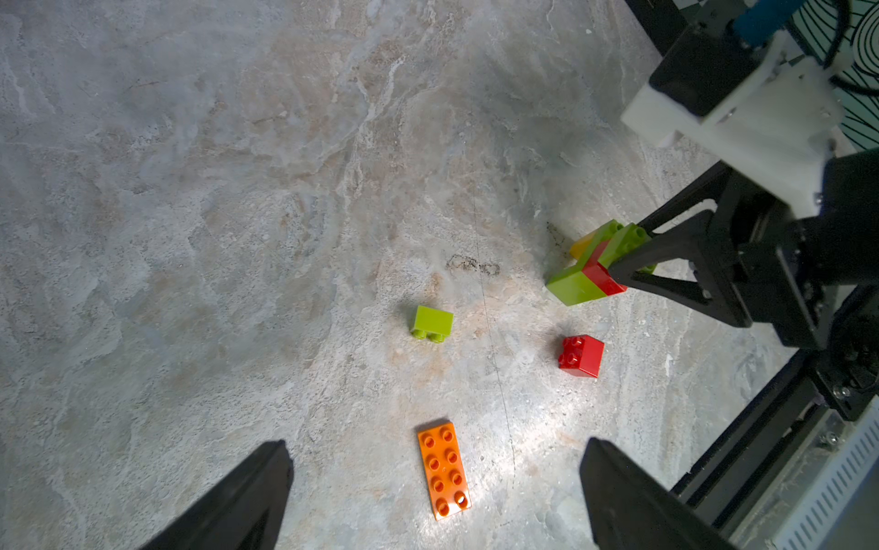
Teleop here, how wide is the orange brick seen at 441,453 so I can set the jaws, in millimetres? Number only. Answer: 31
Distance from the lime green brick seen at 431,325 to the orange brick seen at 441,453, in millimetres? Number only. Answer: 101
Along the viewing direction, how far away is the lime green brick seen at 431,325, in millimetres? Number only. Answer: 259
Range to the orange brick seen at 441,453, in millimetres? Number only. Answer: 259
